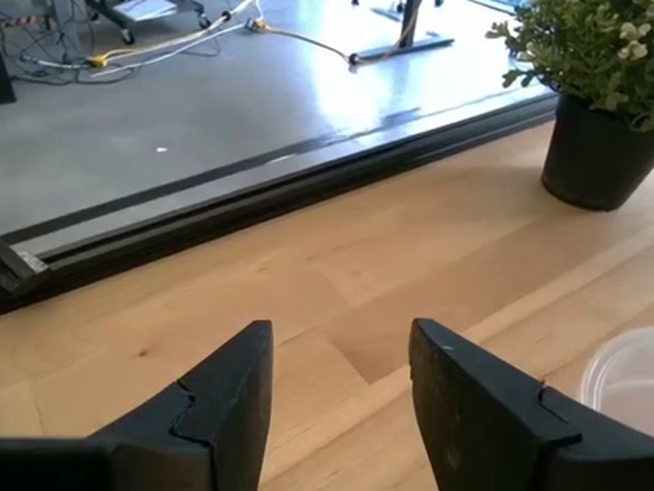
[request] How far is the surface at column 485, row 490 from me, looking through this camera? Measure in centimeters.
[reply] 7.1 cm.
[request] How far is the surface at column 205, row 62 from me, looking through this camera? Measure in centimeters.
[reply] 273.8 cm.
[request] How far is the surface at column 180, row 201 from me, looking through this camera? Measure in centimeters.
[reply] 175.5 cm.
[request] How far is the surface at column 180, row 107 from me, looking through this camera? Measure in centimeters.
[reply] 231.5 cm.
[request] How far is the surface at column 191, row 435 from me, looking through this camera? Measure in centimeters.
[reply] 5.9 cm.
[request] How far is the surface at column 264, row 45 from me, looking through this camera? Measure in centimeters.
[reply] 297.7 cm.
